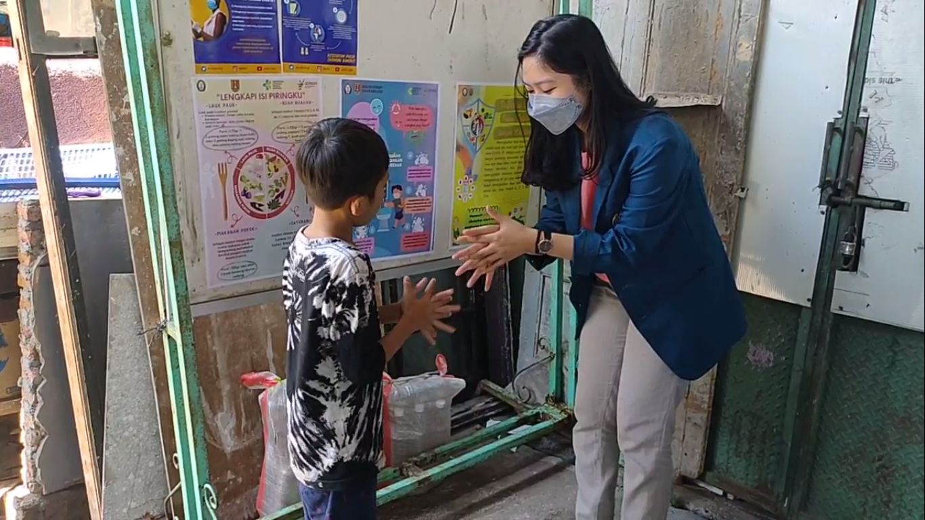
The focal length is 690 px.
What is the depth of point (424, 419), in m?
2.13
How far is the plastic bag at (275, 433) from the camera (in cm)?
180.3
